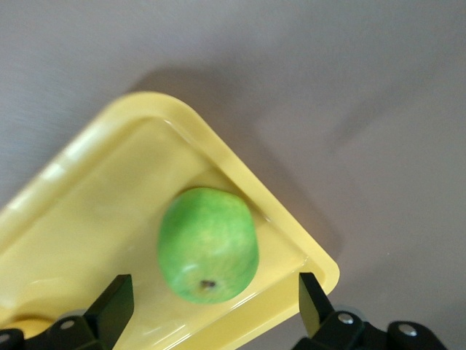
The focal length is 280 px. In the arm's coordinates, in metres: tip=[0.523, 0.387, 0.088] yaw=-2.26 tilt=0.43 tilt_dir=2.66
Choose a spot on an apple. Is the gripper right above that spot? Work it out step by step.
Apple: pixel (208, 244)
Going straight down, the gripper lands at: (213, 245)
Gap right in the picture ≈ -0.004 m
Gap up in the picture ≈ 0.000 m
Picture right, in the arm's axes = (cos(yaw), sin(yaw)) = (cos(-2.26), sin(-2.26)) = (-0.636, -0.772)
Picture up, in the arm's axes = (-sin(yaw), cos(yaw)) = (0.772, -0.636)
Move = gap right × picture right + gap up × picture up = -0.004 × (-0.636, -0.772) + 0.000 × (0.772, -0.636) = (0.003, 0.003) m
Target = tip + move = (0.523, 0.387) + (0.003, 0.003) = (0.526, 0.390) m
Length of the move = √(0.003² + 0.003²) = 0.004 m
Lined up (within 0.02 m)? 0.004 < 0.02, so yes
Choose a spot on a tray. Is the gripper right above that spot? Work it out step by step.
Tray: pixel (87, 153)
Going straight down, the gripper lands at: (213, 245)
Gap right in the picture ≈ -0.078 m
Gap up in the picture ≈ 0.057 m
Picture right, in the arm's axes = (cos(yaw), sin(yaw)) = (cos(-2.26), sin(-2.26)) = (-0.636, -0.772)
Picture up, in the arm's axes = (-sin(yaw), cos(yaw)) = (0.772, -0.636)
Move = gap right × picture right + gap up × picture up = -0.078 × (-0.636, -0.772) + 0.057 × (0.772, -0.636) = (0.094, 0.024) m
Target = tip + move = (0.523, 0.387) + (0.094, 0.024) = (0.617, 0.411) m
Length of the move = √(0.094² + 0.024²) = 0.097 m
Lined up (within 0.02 m)? 0.097 ≥ 0.02, so no
